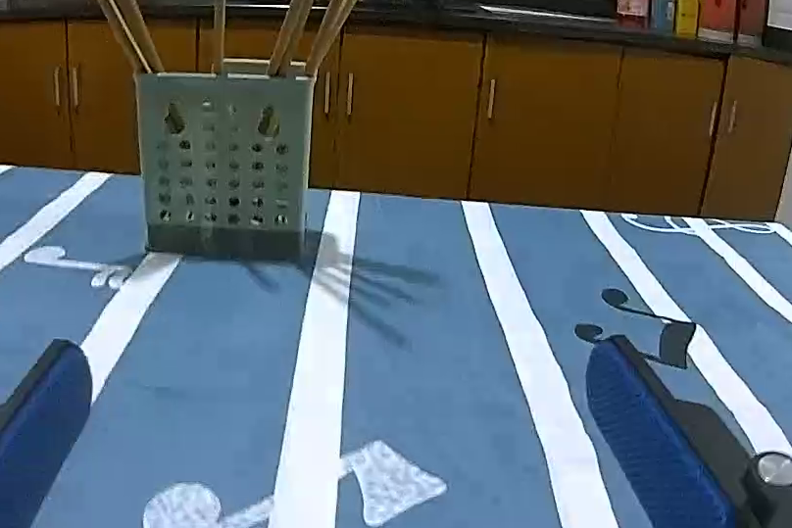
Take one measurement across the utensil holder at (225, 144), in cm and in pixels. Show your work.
Physical size ≈ 12.8 cm
Opposite edges: (140, 153), (308, 162)
Size in the image = √((308 - 140)² + (162 - 153)²) = 168 px
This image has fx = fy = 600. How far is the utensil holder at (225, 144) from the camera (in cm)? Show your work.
Distance = focal length · physical size / size in the image = 600 · 12.8 / 168 = 45.7 cm
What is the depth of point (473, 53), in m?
1.564
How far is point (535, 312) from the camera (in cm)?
41.0
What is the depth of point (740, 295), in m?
0.435
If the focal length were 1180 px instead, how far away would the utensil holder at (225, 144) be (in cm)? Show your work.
Distance = focal length · physical size / size in the image = 1180 · 12.8 / 168 = 89.9 cm
